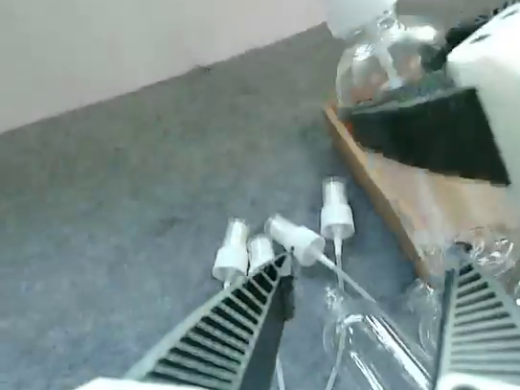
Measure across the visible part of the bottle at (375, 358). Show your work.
True size ≈ 4.4 cm
Edges: (342, 381), (406, 337)
Apparent size = √((406 − 342)² + (381 − 337)²) = 78 px
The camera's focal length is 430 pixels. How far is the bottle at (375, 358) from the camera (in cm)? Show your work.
Distance from the camera = focal length × true size ÷ apparent size = 430 × 4.4 ÷ 78 = 24.3 cm
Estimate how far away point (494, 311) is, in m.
0.097
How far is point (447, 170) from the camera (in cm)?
10.5
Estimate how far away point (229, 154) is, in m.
0.375
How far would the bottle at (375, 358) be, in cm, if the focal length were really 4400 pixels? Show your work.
Distance from the camera = focal length × true size ÷ apparent size = 4400 × 4.4 ÷ 78 = 248.2 cm
